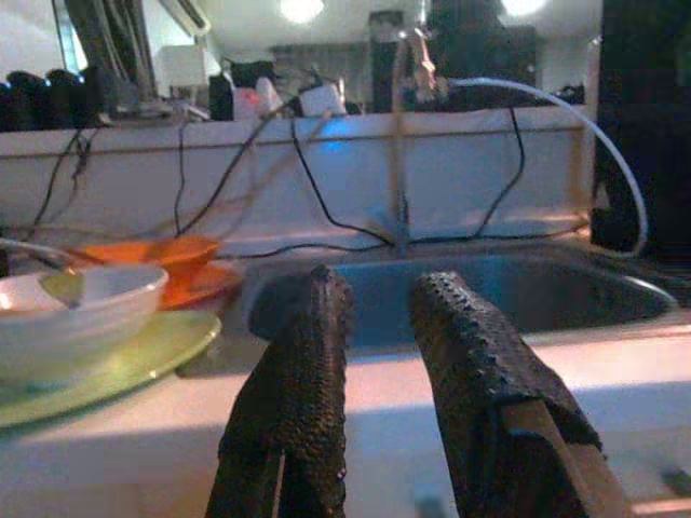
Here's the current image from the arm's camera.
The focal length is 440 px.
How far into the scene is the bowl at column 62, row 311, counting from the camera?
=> Somewhere near 258 millimeters.
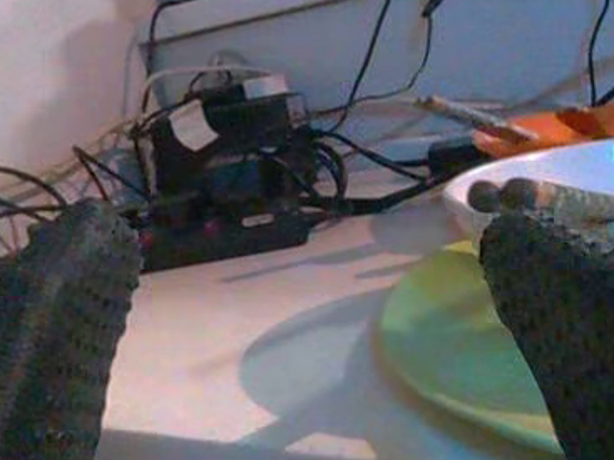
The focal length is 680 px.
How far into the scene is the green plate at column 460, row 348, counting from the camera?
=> Somewhere near 253 millimeters.
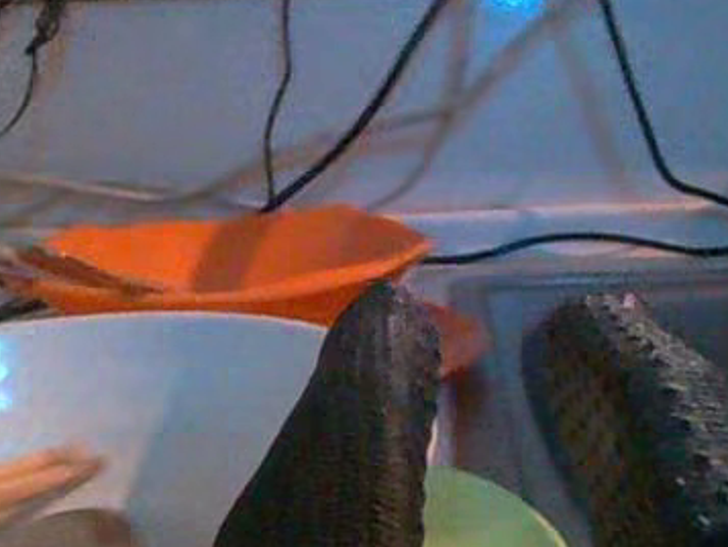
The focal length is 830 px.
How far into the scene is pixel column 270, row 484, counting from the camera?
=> Somewhere near 69 millimeters.
